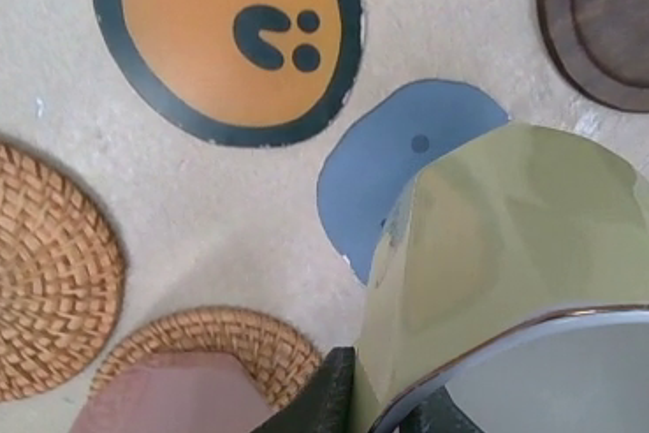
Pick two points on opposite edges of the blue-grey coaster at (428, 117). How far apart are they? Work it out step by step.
True span ≈ 7.6 cm
Edge pixels: (330, 236), (463, 84)
Apparent span = √((463 − 330)² + (236 − 84)²) = 202 px
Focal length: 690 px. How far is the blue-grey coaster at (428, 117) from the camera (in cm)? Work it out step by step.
Depth = focal length × true span / apparent span = 690 × 7.6 / 202 = 26.0 cm
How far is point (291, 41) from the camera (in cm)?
23.3
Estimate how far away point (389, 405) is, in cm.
10.0
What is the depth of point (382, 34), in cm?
23.8
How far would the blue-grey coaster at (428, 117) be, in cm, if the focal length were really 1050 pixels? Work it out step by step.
Depth = focal length × true span / apparent span = 1050 × 7.6 / 202 = 39.5 cm
